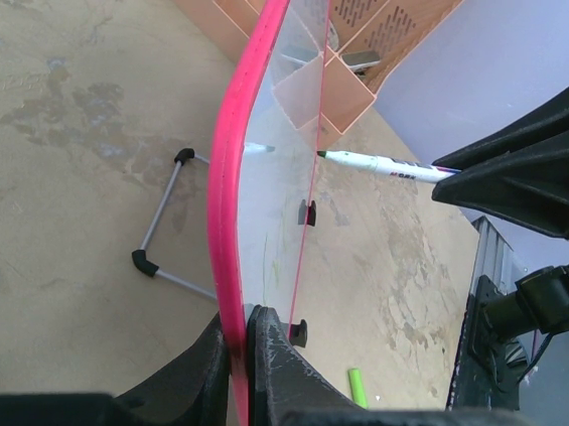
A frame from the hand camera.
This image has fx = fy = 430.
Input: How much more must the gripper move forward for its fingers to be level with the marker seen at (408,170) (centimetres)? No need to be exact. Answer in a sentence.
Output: Along the tool axis, the marker seen at (408,170) sits beyond the tool tip by 11 cm.
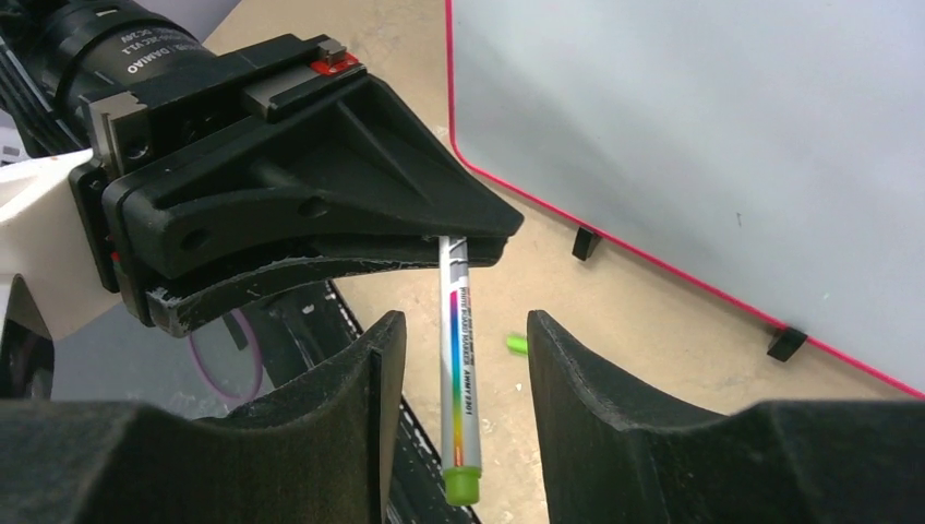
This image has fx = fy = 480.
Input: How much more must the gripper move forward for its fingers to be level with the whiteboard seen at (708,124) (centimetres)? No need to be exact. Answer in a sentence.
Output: Along the tool axis, the whiteboard seen at (708,124) sits beyond the tool tip by 16 cm.
